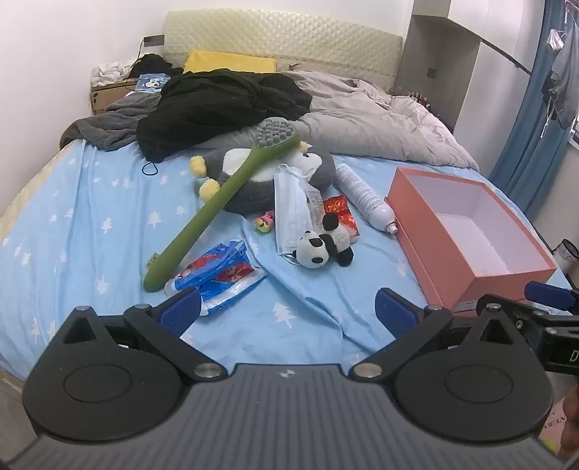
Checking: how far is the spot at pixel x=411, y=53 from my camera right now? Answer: 1.689m
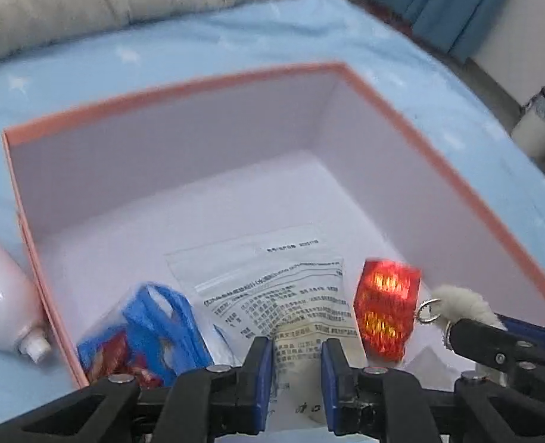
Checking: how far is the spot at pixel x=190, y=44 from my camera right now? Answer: 0.540m
